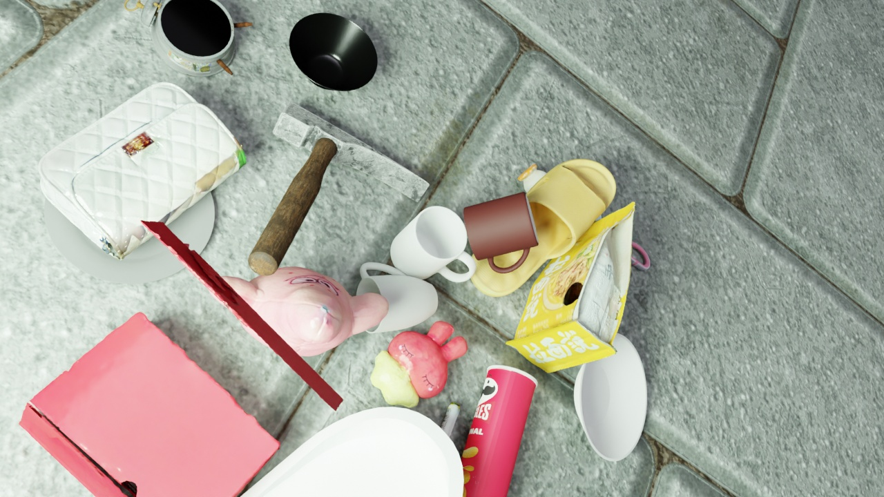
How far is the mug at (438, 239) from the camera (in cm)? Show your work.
Edges: (391, 260), (475, 260)
Real span: about 11.2 cm
Apparent span = 475 - 391 = 84 px
Focal length: about 630 px
Distance = focal length * real span / apparent span = 630 * 11.2 / 84 = 84.0 cm
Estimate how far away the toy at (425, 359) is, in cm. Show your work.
Edges: (453, 326), (383, 397)
Real span: about 12.7 cm
Apparent span = sqrt((453 - 383)^2 + (397 - 326)^2) = 100 px
Distance = focal length * real span / apparent span = 630 * 12.7 / 100 = 80.0 cm
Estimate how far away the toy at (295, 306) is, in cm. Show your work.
Edges: (222, 276), (368, 329)
Real span: about 16.4 cm
Apparent span = sqrt((368 - 222)^2 + (329 - 276)^2) = 155 px
Distance = focal length * real span / apparent span = 630 * 16.4 / 155 = 66.7 cm
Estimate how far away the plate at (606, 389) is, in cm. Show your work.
Edges: (616, 334), (616, 461)
Real span: about 18.0 cm
Apparent span = 461 - 334 = 127 px
Distance = focal length * real span / apparent span = 630 * 18.0 / 127 = 89.3 cm
